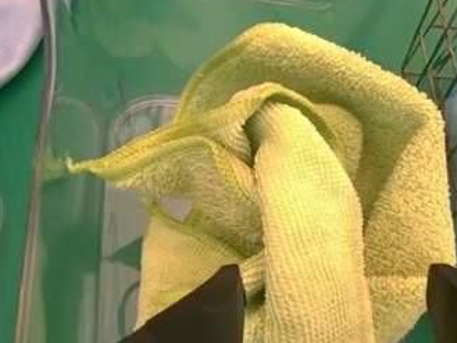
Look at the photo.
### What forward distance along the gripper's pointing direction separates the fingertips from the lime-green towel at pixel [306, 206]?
Approx. 4.2 centimeters

